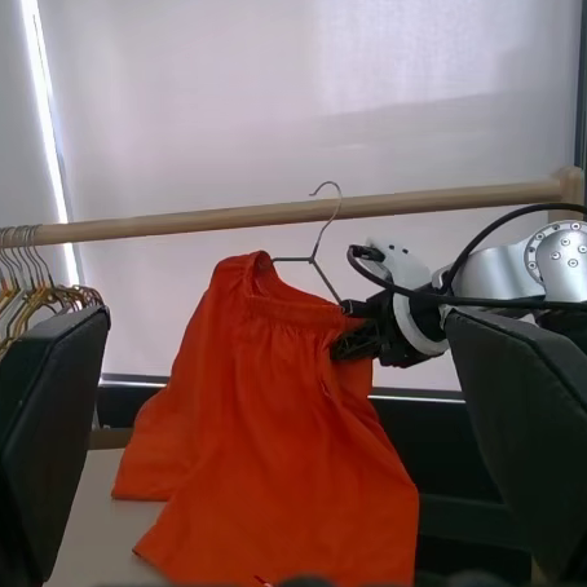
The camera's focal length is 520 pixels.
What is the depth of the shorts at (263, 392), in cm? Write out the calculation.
Real size ≈ 37.8 cm
Edge pixels: (261, 251), (266, 583)
Size in pixels = √((266 − 261)² + (583 − 251)²) = 332 px
Distance = focal length × real size / size in pixels = 520 × 37.8 / 332 = 59.2 cm
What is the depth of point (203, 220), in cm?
70.5
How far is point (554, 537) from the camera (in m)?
0.07
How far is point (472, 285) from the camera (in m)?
0.38
